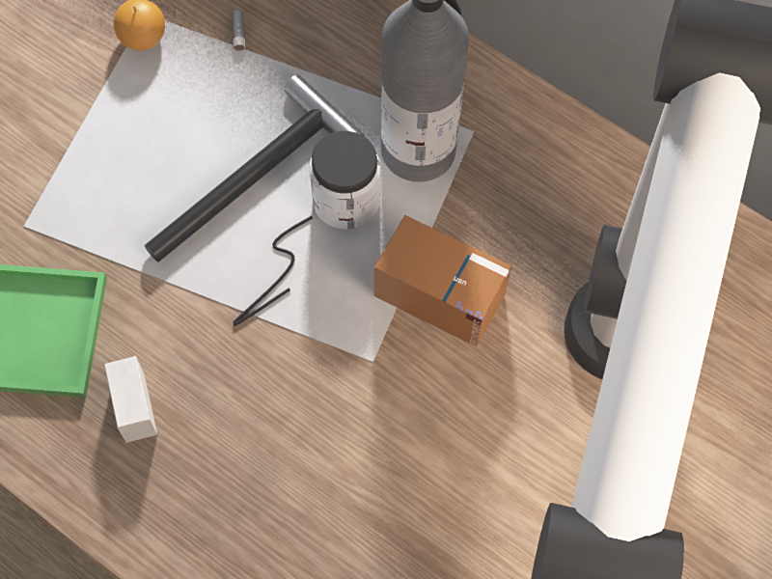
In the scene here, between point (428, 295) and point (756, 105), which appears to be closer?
point (756, 105)

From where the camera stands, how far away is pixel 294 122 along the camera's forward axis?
1.584 m

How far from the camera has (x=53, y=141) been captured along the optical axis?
1.572 metres

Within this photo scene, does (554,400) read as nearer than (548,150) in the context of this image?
Yes

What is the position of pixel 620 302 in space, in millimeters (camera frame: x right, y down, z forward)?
(229, 13, 1311)

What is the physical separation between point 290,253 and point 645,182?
0.467 m

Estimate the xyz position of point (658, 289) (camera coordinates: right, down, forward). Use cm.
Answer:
(20.3, 0.0, 99.7)

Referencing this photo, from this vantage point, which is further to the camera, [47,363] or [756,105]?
[47,363]

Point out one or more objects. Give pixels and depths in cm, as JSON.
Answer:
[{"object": "box", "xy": [440, 280], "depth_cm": 141.8}]

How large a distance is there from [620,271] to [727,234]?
28.9 cm

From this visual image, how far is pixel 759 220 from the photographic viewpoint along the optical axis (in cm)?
153.9

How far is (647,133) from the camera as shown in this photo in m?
1.930

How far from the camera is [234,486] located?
4.633ft

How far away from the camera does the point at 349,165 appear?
144.7 cm

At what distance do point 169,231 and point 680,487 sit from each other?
0.623m

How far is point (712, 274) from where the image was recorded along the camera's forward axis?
1004 mm

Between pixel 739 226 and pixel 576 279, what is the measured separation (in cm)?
20.2

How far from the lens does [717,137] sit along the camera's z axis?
1016 mm
